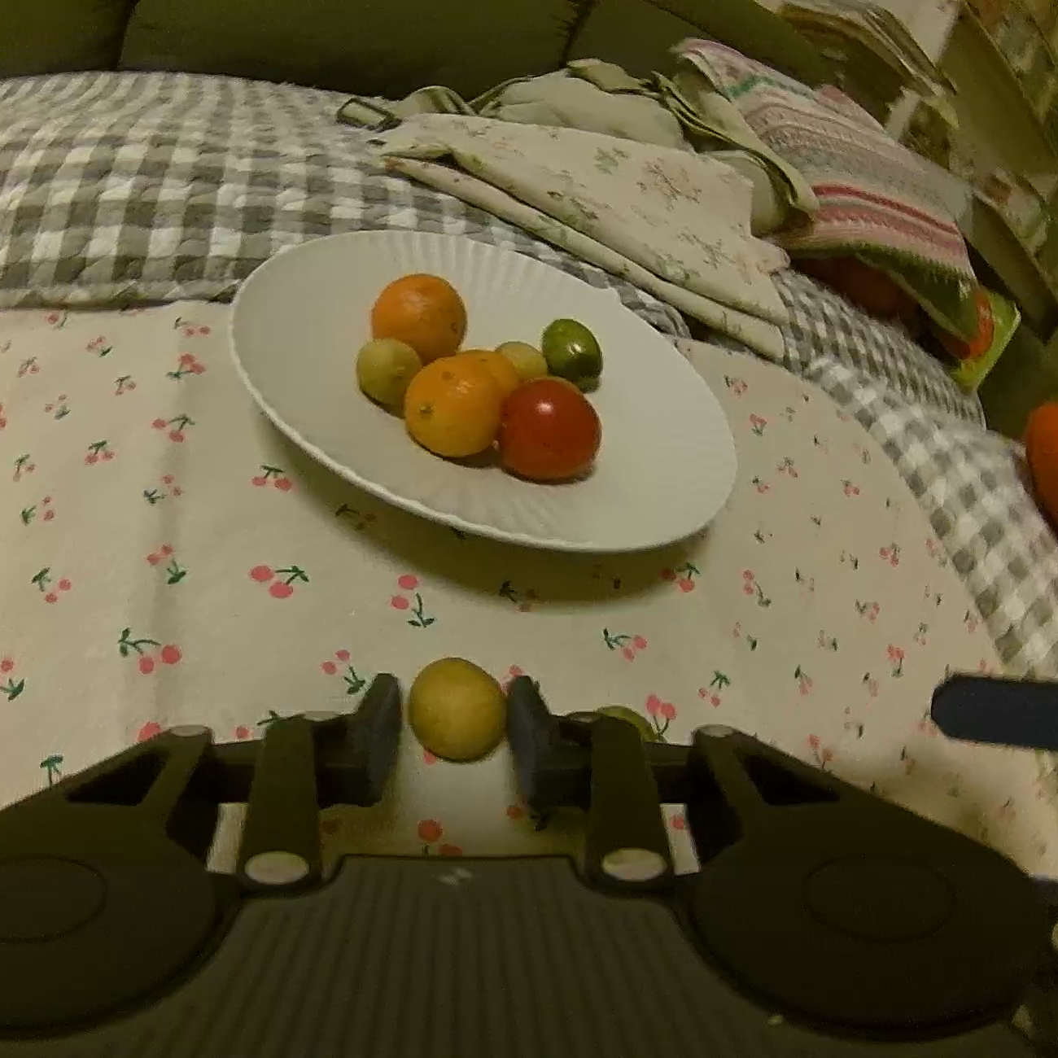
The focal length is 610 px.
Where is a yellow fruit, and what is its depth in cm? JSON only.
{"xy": [455, 699], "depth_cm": 14.3}
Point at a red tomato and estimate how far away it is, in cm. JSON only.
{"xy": [550, 431], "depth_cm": 20.8}
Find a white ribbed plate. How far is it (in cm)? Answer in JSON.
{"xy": [663, 472], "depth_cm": 23.3}
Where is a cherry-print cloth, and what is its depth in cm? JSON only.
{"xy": [71, 548], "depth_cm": 16.2}
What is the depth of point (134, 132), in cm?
25.5
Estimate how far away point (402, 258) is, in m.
0.277
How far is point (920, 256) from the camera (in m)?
0.421
